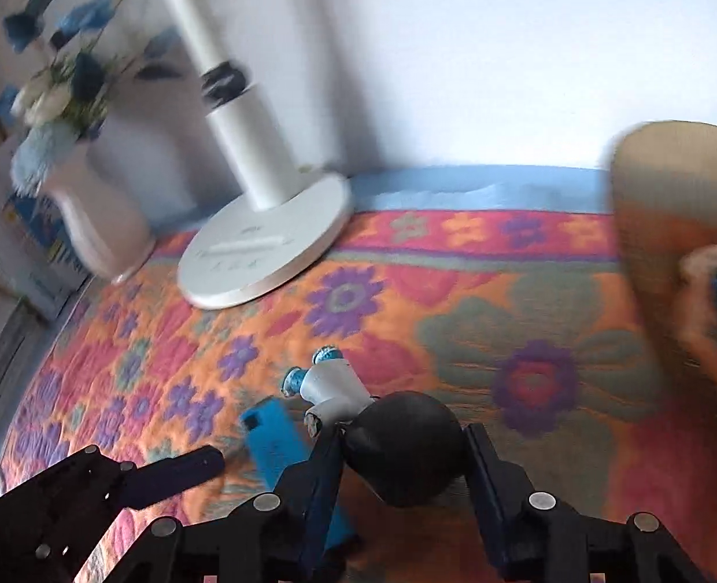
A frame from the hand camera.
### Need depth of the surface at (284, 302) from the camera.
It's about 21.8 cm away.

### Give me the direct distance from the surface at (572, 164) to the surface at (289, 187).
Roughly 24.0 cm in a straight line.

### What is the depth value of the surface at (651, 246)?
Roughly 13.3 cm.

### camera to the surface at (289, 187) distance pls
The camera is 28.3 cm from the surface at (289, 187).

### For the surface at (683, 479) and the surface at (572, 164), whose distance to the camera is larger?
The surface at (572, 164) is the more distant one.

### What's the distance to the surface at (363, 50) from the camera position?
24.9 cm or so.

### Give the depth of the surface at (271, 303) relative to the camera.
About 22.3 cm.

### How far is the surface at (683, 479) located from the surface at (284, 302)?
Around 22.7 cm, point to point.

